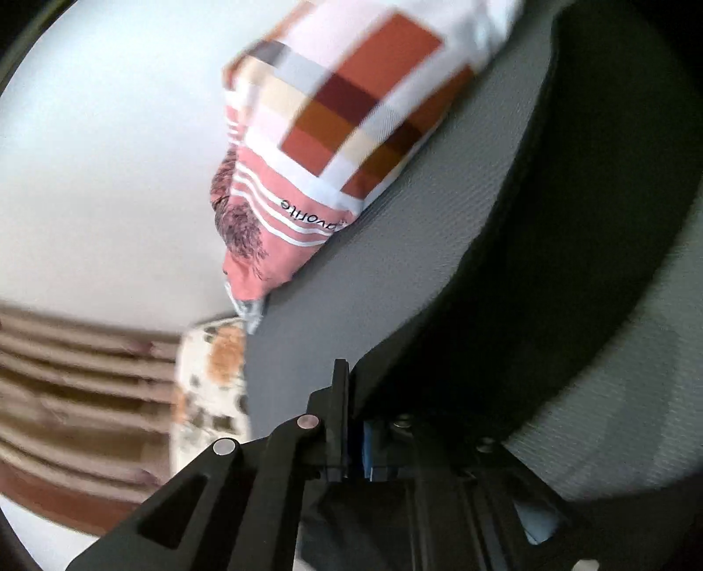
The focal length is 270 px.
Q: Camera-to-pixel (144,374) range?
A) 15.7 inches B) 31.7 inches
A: B)
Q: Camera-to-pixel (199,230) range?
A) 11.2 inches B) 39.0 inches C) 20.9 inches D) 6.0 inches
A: C)
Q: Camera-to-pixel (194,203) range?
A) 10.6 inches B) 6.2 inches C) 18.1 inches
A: C)
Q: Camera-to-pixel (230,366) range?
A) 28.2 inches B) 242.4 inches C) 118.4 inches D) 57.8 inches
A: A)
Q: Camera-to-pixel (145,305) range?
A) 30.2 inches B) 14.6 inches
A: A)
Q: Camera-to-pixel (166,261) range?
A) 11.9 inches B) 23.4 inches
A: B)
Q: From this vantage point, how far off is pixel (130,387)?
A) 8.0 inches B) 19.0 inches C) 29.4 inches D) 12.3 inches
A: C)
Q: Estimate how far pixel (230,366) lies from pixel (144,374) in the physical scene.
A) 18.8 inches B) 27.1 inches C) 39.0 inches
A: A)
